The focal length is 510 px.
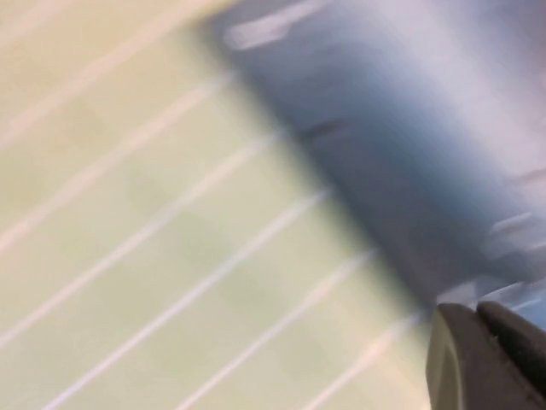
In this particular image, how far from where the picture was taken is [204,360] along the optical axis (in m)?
0.305

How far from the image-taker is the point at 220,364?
305 mm

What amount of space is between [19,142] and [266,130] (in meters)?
0.151

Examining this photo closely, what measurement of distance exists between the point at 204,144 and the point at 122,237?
0.250ft

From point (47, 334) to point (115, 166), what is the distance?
0.107 meters

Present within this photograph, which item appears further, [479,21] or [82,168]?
[479,21]

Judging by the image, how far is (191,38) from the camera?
1.099 feet

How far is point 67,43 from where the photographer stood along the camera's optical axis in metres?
0.328

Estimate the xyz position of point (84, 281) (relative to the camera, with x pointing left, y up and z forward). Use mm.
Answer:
(110, -41, 308)

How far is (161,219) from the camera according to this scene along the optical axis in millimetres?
315

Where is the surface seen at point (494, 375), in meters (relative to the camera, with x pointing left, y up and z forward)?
(-0.035, -0.026, 0.081)

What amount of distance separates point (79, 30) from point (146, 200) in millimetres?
118

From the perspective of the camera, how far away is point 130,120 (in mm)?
323

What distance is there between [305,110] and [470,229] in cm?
12.8

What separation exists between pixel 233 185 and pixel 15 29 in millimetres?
168

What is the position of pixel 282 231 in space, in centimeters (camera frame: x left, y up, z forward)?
(-0.8, -1.2, 31.8)

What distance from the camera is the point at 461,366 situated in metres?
0.088

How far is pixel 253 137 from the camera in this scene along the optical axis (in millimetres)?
327

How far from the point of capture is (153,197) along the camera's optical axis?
1.041ft
